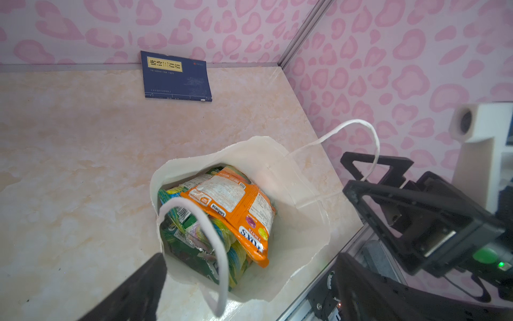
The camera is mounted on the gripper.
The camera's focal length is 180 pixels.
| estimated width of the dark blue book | 18 centimeters |
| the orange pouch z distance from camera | 25 centimeters |
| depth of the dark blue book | 53 centimeters |
